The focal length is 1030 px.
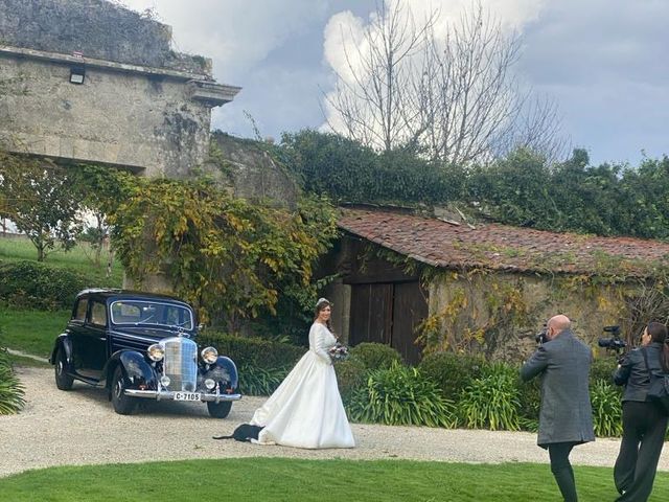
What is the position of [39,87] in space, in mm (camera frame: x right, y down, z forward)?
(-5638, -3123, 19594)

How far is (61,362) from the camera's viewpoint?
635 inches

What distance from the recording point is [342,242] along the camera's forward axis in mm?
23078

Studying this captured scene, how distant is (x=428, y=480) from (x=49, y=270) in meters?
24.6

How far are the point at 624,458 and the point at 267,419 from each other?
14.5 ft

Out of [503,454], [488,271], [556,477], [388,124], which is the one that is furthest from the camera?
[388,124]

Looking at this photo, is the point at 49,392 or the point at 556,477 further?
the point at 49,392

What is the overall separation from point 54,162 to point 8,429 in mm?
8833

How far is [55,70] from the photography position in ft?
64.7

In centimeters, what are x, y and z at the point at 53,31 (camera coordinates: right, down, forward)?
(-541, -422, 1977)

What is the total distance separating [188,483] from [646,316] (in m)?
12.3

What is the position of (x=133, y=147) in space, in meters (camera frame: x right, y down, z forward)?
(-4.00, -2.05, 20.39)

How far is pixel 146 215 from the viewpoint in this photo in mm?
19828

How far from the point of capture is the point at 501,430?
15.6 m

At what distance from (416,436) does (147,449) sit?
4176mm

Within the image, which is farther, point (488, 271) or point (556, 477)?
point (488, 271)

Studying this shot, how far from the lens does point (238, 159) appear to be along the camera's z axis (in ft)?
71.6

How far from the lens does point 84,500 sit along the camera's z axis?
8016mm

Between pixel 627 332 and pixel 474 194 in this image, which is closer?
pixel 627 332

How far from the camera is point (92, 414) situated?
13875 mm

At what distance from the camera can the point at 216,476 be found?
367 inches

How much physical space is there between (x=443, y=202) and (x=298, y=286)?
16.3 ft

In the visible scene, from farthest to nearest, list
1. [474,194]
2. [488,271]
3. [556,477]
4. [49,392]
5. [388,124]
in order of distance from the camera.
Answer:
[388,124] → [474,194] → [488,271] → [49,392] → [556,477]
